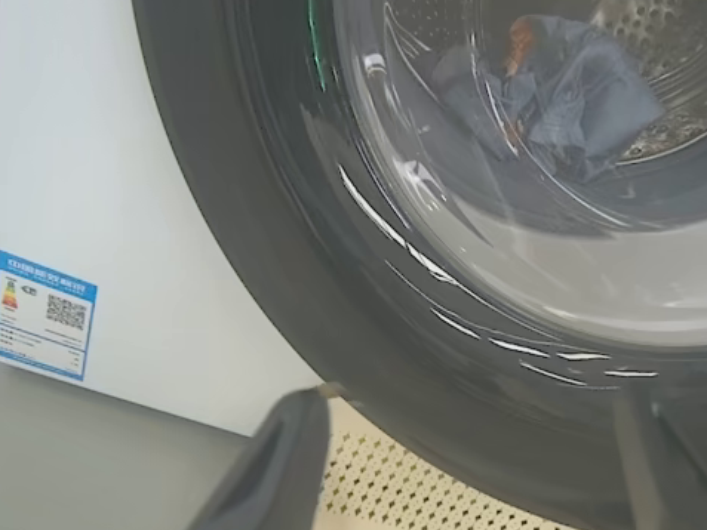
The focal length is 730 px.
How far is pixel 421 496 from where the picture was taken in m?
0.611

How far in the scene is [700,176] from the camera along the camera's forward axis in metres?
0.443

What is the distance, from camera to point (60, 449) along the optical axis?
0.604m

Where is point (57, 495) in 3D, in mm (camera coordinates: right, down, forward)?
(-216, 173, 573)

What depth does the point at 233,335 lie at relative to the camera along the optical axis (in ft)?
1.859

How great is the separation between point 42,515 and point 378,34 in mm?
415

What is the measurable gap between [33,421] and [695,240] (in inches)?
20.69

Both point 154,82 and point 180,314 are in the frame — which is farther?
point 180,314

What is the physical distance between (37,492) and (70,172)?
9.53 inches

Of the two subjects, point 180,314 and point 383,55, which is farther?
point 180,314

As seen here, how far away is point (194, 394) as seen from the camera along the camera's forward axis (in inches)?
24.12

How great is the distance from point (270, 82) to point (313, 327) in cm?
13.7

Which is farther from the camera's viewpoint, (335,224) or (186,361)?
(186,361)

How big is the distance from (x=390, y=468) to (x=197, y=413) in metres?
0.166

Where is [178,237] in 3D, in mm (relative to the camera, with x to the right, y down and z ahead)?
(-112, -17, 519)

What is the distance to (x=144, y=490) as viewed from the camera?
0.595 metres

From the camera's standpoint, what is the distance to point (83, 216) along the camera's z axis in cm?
52.2

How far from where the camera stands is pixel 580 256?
484mm

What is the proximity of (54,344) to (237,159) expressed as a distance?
10.47 inches

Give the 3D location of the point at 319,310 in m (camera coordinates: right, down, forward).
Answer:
(-0.017, 0.027, 0.423)

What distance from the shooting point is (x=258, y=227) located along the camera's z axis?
437 millimetres
